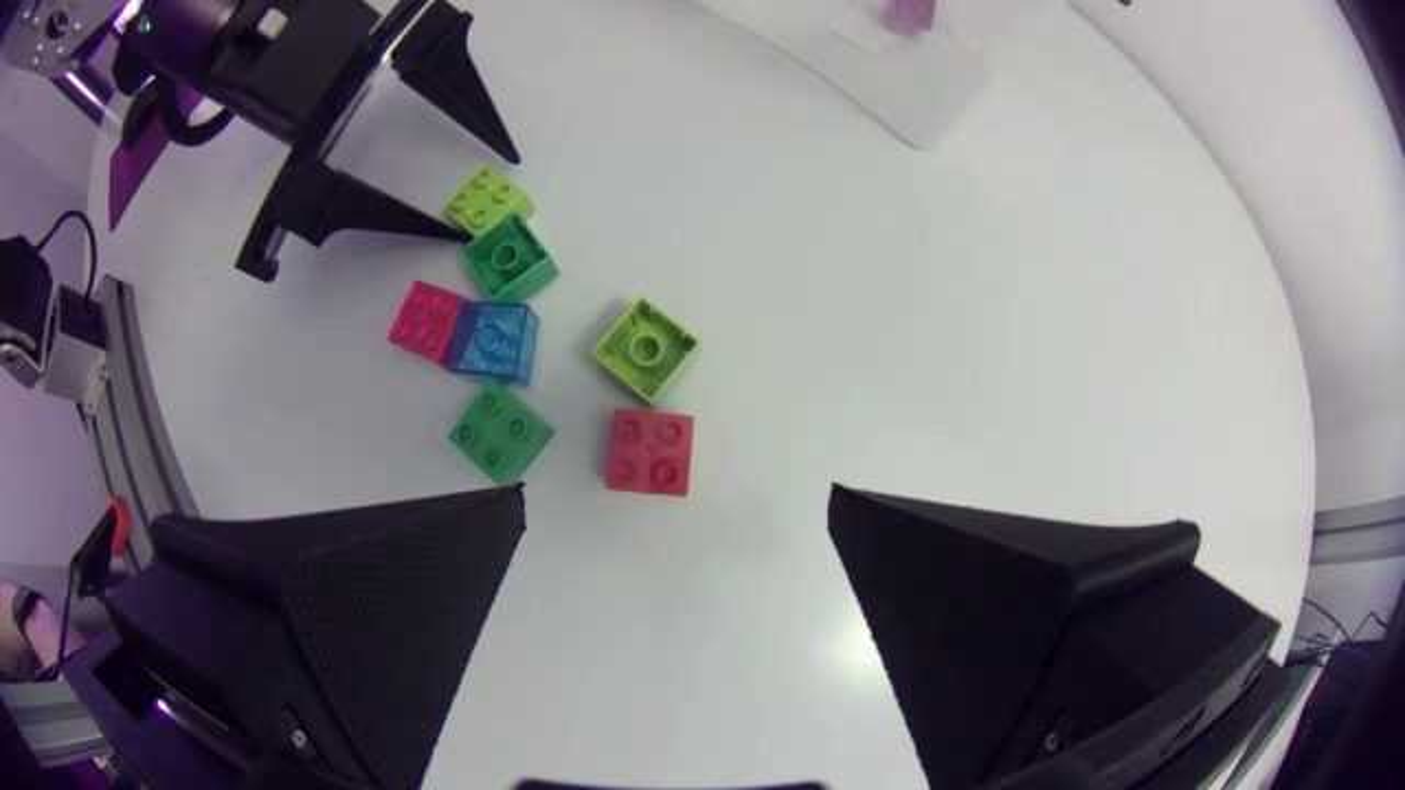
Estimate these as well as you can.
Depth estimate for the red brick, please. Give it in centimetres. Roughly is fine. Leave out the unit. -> 19
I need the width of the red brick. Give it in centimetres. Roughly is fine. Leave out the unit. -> 3
